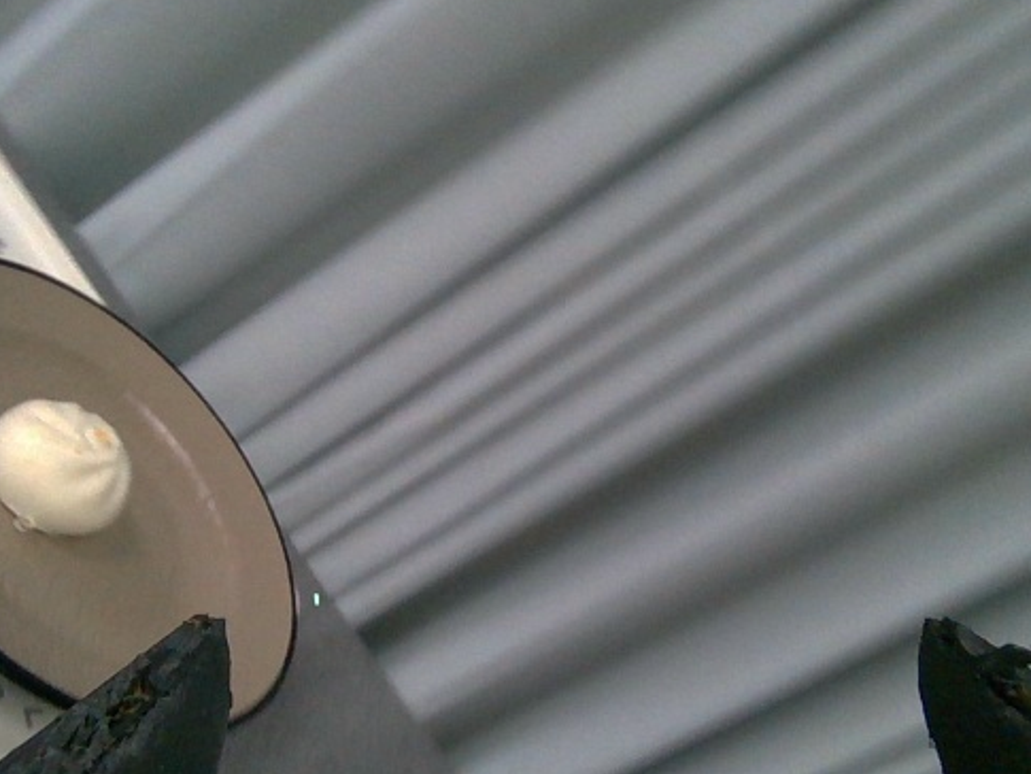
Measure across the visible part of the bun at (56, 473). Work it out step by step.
Actual size ≈ 5.2 cm
Edges: (56, 402), (56, 534)
Apparent size = 534 − 402 = 132 px
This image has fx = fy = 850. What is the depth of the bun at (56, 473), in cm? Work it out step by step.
Depth = focal length × actual size ÷ apparent size = 850 × 5.2 ÷ 132 = 33.5 cm
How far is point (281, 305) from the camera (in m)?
0.549
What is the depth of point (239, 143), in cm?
51.0
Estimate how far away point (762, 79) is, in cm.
46.3
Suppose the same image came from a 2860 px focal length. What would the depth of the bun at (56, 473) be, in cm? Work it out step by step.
Depth = focal length × actual size ÷ apparent size = 2860 × 5.2 ÷ 132 = 112.7 cm
